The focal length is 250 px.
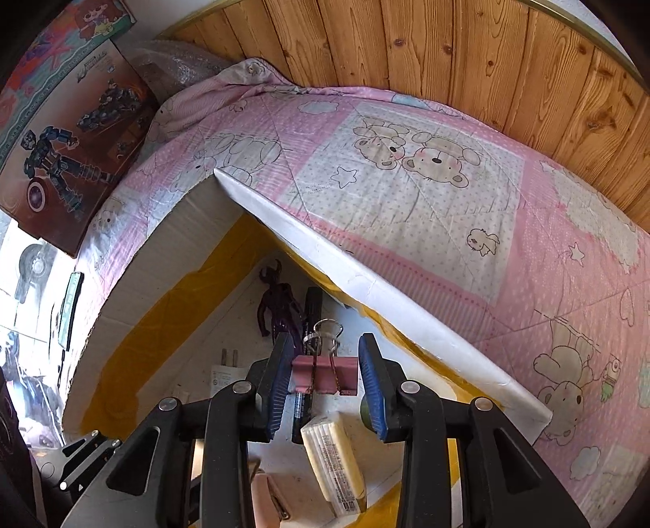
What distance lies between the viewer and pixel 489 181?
225mm

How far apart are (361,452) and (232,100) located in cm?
54.8

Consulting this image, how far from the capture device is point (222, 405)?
0.067 m

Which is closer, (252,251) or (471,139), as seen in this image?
(252,251)

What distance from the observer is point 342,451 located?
0.413ft

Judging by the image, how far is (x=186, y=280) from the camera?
170 millimetres

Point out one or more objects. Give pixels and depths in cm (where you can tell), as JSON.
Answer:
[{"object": "pink bear-print quilt", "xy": [427, 195], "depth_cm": 23.4}, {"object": "pink binder clip", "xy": [325, 376], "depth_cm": 10.7}, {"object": "box wall", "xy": [386, 293], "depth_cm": 9.0}, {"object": "wooden panel wall", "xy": [447, 49]}, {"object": "toy carton", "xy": [61, 134]}]

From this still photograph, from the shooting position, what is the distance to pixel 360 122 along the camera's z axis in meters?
0.294

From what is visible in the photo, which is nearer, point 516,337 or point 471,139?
point 516,337

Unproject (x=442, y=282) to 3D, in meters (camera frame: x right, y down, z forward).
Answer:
(0.103, 0.006, 0.202)

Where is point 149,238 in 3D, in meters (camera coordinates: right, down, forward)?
(-0.108, -0.023, 0.126)

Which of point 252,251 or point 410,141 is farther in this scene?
point 410,141

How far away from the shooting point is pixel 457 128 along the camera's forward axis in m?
0.259

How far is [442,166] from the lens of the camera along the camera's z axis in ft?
0.797

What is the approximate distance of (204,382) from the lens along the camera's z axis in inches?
8.37

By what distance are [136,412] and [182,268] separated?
19.7cm

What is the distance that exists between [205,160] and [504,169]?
425mm

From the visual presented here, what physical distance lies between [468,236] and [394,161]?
0.119 m
